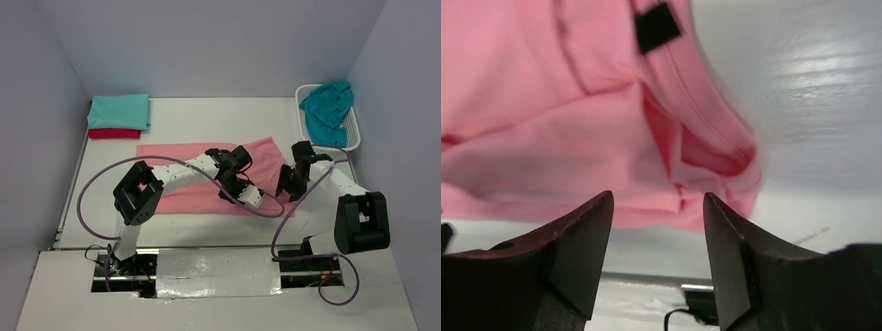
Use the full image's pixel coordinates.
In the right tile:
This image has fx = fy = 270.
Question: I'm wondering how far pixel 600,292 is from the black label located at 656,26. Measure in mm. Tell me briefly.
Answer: Somewhere around 321mm.

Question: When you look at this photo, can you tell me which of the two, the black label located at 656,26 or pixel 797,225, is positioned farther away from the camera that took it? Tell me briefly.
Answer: Probably pixel 797,225.

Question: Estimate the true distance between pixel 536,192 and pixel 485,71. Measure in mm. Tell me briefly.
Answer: 96mm or so.

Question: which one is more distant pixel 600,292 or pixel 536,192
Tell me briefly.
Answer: Pixel 600,292 is the farther one.

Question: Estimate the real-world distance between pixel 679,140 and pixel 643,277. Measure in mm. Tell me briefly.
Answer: My estimate is 199mm.

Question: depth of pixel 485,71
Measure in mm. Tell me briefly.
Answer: Depth: 149mm.

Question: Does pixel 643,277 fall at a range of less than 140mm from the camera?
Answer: No.

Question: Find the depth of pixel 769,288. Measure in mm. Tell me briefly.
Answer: Pixel 769,288 sits about 53mm away.

